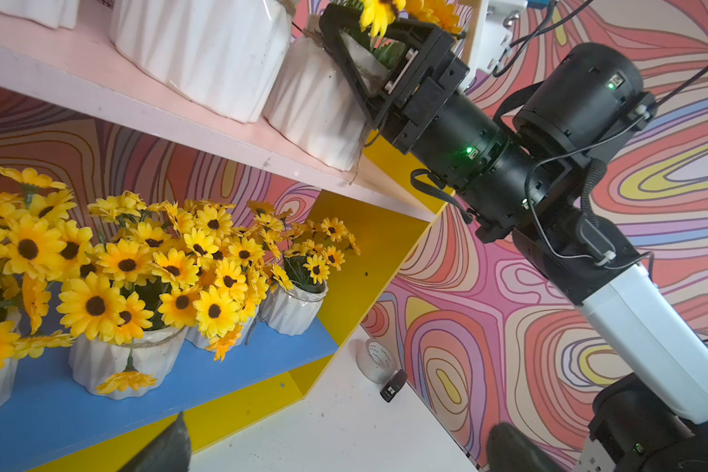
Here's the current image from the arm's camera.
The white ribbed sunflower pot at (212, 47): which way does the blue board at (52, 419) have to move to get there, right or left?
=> Right.
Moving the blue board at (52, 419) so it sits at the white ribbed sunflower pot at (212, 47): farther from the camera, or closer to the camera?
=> Closer.
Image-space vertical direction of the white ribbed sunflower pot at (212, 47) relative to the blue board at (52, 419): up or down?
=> Up.
